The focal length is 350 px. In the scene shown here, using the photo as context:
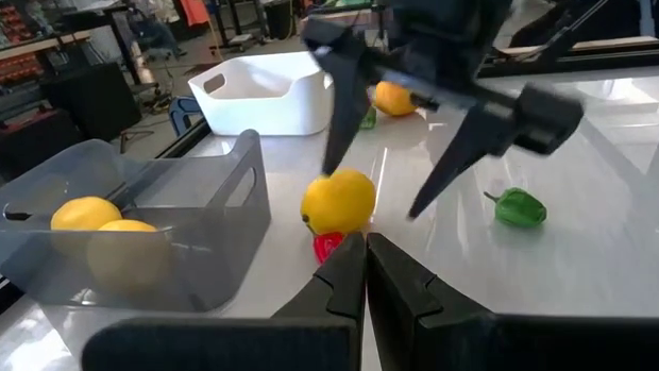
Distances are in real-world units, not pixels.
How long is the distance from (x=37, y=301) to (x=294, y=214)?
21.5 centimetres

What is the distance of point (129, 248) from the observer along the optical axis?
0.690 ft

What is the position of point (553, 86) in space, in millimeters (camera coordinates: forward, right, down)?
(484, 321, -142)

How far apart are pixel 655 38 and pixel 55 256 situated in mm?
819

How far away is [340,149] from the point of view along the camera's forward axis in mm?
236

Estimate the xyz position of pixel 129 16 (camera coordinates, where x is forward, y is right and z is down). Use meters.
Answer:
(3.569, -2.058, -1.737)

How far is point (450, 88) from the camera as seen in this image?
21.4cm

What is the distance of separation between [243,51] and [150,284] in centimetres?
508.2

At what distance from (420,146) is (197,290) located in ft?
0.923

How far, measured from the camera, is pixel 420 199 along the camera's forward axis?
213 mm

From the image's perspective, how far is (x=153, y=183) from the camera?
351 mm

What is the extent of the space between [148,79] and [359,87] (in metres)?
4.121

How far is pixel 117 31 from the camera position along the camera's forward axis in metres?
3.481

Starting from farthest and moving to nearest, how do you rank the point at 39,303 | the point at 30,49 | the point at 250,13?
the point at 250,13 → the point at 30,49 → the point at 39,303

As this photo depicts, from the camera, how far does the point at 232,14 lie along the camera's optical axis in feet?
16.093

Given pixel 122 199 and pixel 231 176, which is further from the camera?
pixel 122 199

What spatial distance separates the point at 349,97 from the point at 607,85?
0.442 m

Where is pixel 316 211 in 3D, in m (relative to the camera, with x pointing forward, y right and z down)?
(0.265, -0.010, 0.020)

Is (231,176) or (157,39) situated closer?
(231,176)

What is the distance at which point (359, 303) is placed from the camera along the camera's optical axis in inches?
2.48

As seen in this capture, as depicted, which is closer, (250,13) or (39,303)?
(39,303)

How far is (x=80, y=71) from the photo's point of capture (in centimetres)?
287.1

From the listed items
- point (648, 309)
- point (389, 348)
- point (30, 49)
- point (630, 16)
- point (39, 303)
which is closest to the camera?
point (389, 348)
